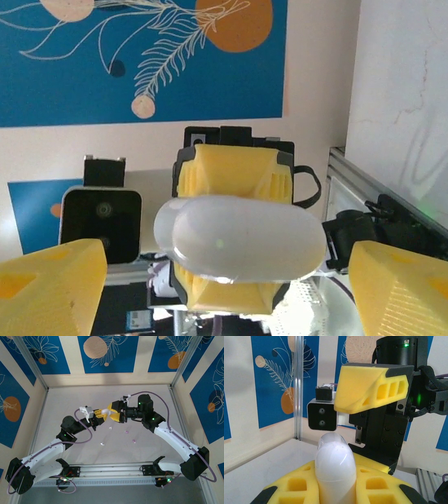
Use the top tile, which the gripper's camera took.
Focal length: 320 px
Input: How far up or down in the gripper frame must the TCP shift to be aligned with the case @ <241, 238>?
Output: up by 0.8 cm
Input: What is the lateral distance, with direction, from the gripper tips to the case @ <241, 238>?
Output: right by 0.4 cm
